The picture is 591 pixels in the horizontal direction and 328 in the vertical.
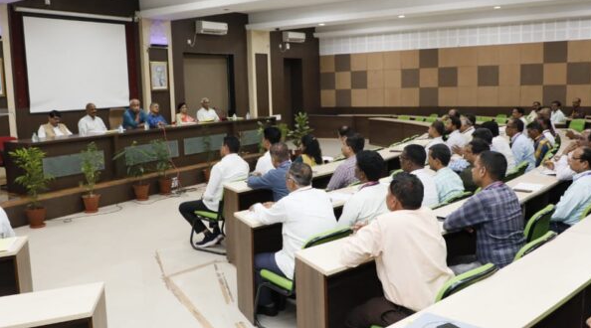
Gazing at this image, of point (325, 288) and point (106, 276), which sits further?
point (106, 276)

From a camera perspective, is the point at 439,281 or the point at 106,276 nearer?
the point at 439,281

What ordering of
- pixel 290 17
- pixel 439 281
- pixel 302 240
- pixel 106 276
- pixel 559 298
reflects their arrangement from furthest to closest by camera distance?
pixel 290 17 → pixel 106 276 → pixel 302 240 → pixel 439 281 → pixel 559 298

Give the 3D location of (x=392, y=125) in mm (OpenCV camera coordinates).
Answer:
(2494, -988, 13367)

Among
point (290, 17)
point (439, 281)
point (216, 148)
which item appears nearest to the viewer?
point (439, 281)

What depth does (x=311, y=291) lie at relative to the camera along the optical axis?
2.82 meters

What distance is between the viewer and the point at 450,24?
44.0 feet

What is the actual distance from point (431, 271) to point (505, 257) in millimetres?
820

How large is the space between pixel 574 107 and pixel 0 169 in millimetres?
11973

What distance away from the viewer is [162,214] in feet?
23.4

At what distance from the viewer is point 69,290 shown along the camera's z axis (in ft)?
8.03

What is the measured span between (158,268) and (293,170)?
215 cm

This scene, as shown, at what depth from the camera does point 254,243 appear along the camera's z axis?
12.3ft

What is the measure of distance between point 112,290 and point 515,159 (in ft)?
16.9

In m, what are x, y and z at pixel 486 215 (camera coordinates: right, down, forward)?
(1.13, 0.30, 3.10)

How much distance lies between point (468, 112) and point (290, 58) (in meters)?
5.27

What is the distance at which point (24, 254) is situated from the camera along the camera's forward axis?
3333 mm

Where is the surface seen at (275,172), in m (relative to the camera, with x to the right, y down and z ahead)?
(-0.19, 0.08, 4.78)

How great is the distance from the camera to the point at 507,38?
44.3ft

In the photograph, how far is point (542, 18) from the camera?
12357 millimetres

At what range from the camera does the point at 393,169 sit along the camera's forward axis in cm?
734

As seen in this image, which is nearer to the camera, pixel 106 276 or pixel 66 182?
pixel 106 276

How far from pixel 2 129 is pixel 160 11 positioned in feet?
12.1
